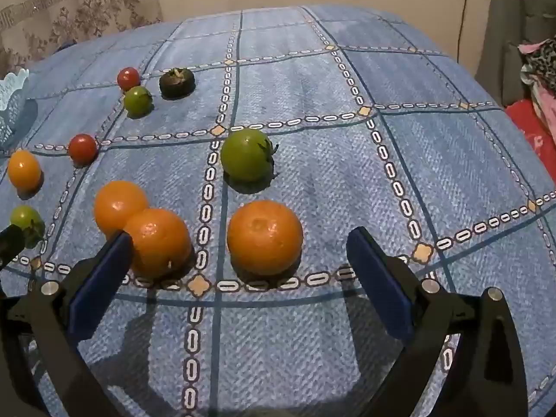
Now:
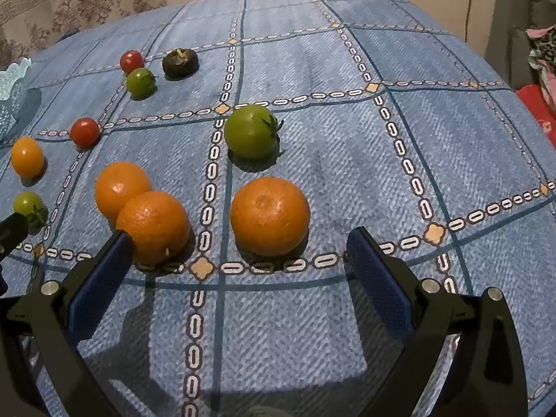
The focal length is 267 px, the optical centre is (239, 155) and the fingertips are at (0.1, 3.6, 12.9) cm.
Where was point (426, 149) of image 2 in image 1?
[415, 172]
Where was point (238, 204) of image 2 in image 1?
[234, 226]
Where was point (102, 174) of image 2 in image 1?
[101, 191]
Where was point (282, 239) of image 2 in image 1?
[277, 259]
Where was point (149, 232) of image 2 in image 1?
[151, 245]
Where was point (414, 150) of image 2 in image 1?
[404, 172]
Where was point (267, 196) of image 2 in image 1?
[262, 219]
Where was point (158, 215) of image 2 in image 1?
[159, 230]
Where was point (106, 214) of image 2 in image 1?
[104, 231]
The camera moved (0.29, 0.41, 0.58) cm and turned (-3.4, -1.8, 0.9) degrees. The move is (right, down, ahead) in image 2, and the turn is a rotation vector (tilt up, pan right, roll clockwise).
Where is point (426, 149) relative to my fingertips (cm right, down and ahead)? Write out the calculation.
Same point in image 1: (415, 172)
Lens distortion: too large to triangulate
Depth ~ 14.3 cm
Right of the camera ~ 12.2 cm
Down from the camera ~ -0.4 cm
Offset = (right, down, depth) - fingertips = (12.2, -0.4, 14.3) - (0.1, 3.6, 12.9) = (12.1, -4.0, 1.4) cm
Between the fingers? no
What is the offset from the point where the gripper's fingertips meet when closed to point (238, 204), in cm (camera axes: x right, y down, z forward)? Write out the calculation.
Same point in image 1: (234, 226)
Lens distortion: small
Corrected for the turn = (234, 226) rotated by (3.4, 1.8, -0.9) degrees = (243, 209)
Shift in x = 243 - 238 = 5 px, too small to triangulate
Depth ~ 12.0 cm
Right of the camera = (x - centre x) * depth / focal length = (238 - 239) * 12.0 / 267 = 0.0 cm
Down from the camera = (y - centre y) * depth / focal length = (204 - 155) * 12.0 / 267 = 2.2 cm
Offset = (right, down, depth) - fingertips = (0.0, 2.2, 12.0) - (0.1, 3.6, 12.9) = (-0.1, -1.4, -0.9) cm
Between the fingers? maybe
